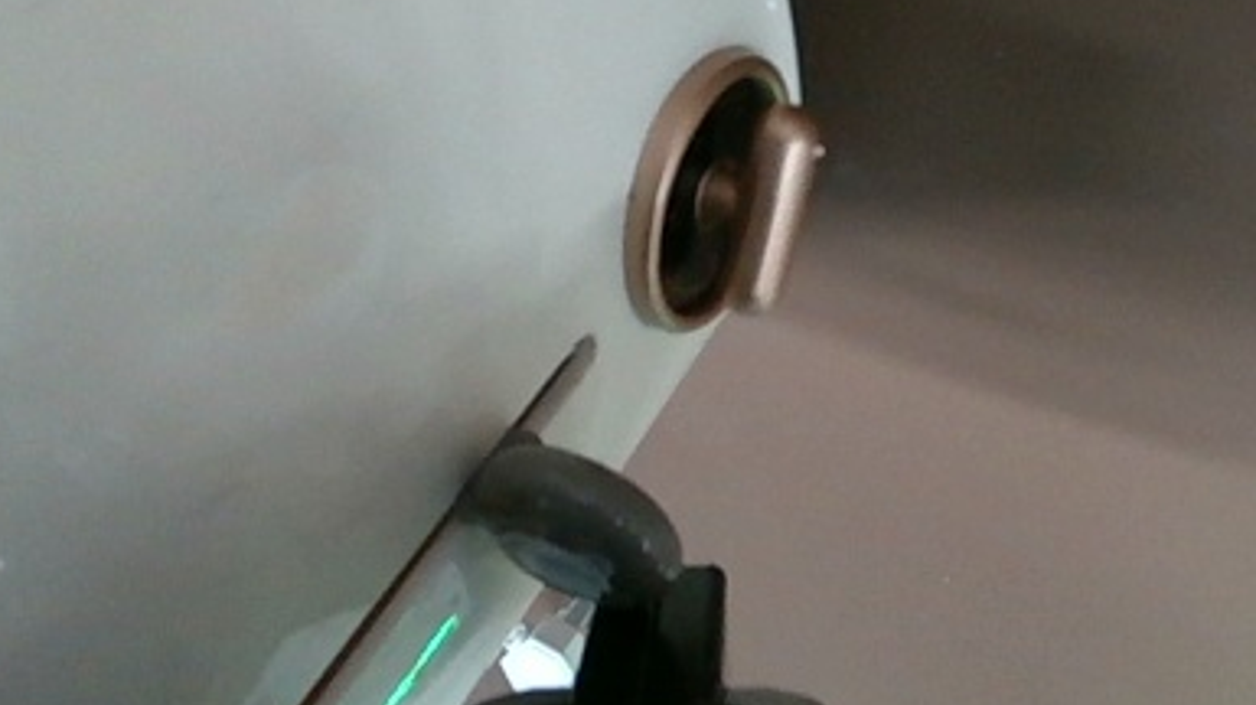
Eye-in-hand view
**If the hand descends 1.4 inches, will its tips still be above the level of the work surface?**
Yes

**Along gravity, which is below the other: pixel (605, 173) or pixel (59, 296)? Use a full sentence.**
The one that's lower is pixel (605, 173).

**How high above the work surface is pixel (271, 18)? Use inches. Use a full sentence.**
Pixel (271, 18) is 3.2 inches above the work surface.

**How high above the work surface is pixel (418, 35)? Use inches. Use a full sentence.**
Relative to the work surface, the height of pixel (418, 35) is 2.8 inches.

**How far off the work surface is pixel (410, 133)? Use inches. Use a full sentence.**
Relative to the work surface, the height of pixel (410, 133) is 3.1 inches.

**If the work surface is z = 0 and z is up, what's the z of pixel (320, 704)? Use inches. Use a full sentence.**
Pixel (320, 704) is 4.8 inches above the work surface.

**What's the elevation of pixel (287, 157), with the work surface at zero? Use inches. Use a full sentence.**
Pixel (287, 157) is 3.5 inches above the work surface.

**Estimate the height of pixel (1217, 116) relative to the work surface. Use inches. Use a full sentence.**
Measured up from the work surface, pixel (1217, 116) is at 0.0 inches.

